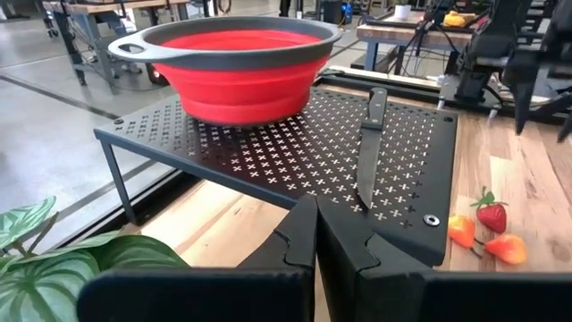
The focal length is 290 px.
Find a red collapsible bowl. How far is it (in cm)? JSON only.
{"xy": [227, 58], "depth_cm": 21.0}
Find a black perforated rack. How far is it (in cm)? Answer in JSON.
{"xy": [267, 153], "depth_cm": 24.4}
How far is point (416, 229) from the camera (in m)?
0.175
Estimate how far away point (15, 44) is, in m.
4.309
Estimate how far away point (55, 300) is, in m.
0.147
